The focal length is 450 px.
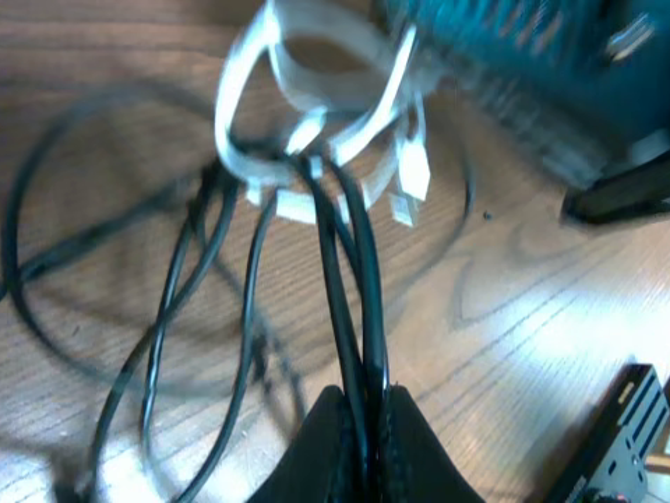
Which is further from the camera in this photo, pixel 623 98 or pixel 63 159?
pixel 63 159

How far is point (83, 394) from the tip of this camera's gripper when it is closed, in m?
0.164

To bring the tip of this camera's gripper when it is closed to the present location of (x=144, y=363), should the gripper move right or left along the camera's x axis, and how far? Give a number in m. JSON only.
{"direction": "left", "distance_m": 0.096}

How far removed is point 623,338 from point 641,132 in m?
0.467

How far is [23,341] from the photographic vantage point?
0.651 ft

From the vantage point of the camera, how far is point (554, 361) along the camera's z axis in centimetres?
39.6

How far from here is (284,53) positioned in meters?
0.292

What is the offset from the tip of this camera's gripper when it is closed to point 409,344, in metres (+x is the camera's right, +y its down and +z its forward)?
(0.045, 0.030, 0.213)

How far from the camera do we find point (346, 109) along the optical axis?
12.28 inches

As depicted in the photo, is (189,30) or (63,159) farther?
(189,30)

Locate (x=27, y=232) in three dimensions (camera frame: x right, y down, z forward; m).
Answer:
(-0.133, -0.008, 0.205)

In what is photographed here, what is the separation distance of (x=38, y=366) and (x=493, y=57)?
211mm

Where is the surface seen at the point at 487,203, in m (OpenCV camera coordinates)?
(0.131, -0.041, 0.378)

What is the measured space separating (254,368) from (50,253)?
111mm

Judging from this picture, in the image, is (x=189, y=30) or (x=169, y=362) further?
(x=189, y=30)

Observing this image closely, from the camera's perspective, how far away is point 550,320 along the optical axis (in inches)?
15.80

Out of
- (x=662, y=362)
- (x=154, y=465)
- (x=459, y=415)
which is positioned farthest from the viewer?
(x=662, y=362)

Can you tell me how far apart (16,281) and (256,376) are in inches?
4.63

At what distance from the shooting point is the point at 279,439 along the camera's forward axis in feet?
0.820

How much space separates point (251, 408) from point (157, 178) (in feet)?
0.426

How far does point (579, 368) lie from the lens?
1.366 feet

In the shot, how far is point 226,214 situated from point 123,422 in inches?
4.45

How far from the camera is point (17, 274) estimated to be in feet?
0.659

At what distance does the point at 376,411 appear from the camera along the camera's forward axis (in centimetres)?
8.1

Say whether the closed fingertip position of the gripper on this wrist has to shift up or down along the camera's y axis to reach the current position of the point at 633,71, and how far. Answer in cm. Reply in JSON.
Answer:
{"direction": "up", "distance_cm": 7.2}

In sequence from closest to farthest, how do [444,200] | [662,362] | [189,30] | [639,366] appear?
[189,30], [444,200], [639,366], [662,362]

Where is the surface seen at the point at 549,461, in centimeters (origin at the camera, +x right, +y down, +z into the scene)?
(18.2, 17.9, 37.0)
